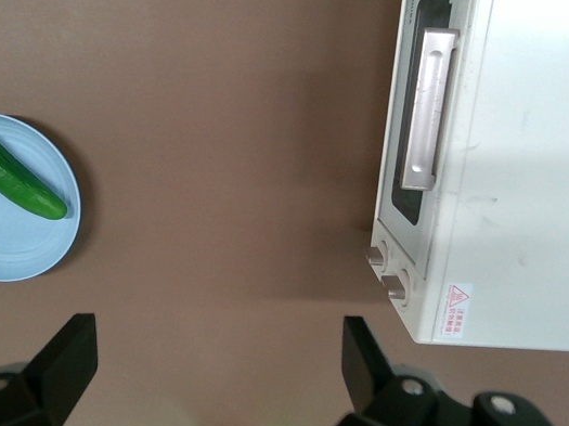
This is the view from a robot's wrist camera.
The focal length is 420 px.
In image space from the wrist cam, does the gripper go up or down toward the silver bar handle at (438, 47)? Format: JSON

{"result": "up"}

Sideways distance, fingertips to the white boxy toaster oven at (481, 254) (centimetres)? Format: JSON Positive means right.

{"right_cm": 20.2}

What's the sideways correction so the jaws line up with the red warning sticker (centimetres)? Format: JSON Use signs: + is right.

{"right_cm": 18.8}

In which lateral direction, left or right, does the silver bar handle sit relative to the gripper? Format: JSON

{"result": "right"}

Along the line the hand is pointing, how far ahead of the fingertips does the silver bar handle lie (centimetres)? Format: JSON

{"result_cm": 19.3}

